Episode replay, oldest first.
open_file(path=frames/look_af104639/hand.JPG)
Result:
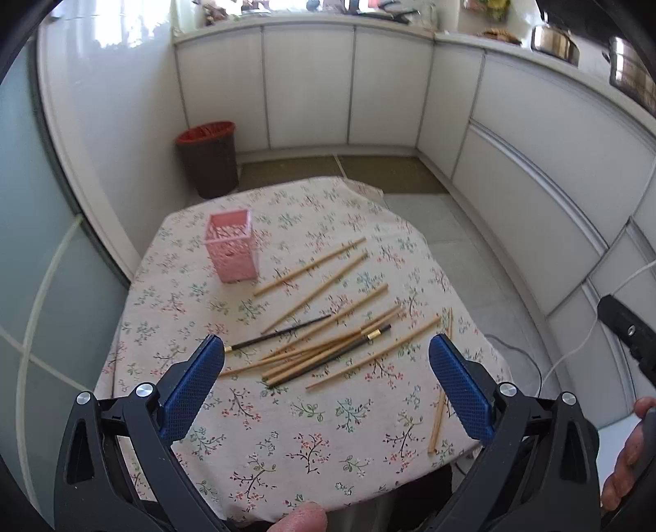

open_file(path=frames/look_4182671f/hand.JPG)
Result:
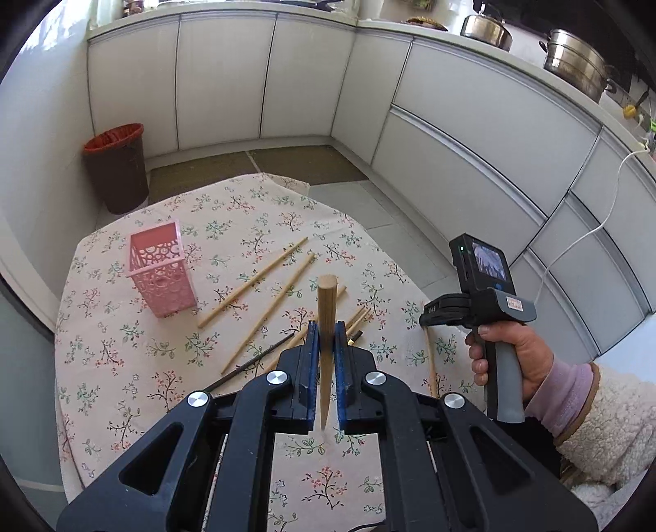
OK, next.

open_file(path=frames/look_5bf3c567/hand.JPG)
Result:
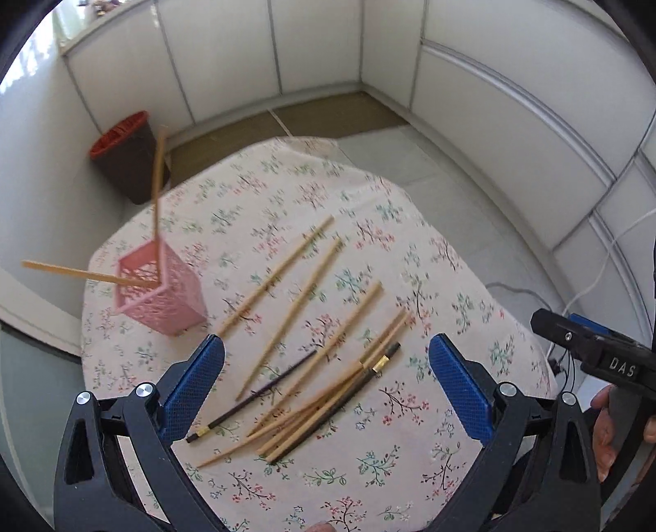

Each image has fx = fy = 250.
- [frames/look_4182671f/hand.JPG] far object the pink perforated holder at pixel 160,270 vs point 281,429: pink perforated holder at pixel 160,270
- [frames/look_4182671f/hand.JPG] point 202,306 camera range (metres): 0.32
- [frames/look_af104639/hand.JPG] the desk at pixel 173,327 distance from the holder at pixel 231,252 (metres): 0.18
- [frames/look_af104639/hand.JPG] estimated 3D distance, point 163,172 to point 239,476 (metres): 0.96
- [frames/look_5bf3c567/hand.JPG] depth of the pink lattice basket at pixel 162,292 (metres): 0.20
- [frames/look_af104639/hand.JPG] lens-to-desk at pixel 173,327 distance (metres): 0.39
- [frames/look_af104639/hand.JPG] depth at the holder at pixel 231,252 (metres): 0.41
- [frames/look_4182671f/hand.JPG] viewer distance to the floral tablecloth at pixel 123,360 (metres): 0.24
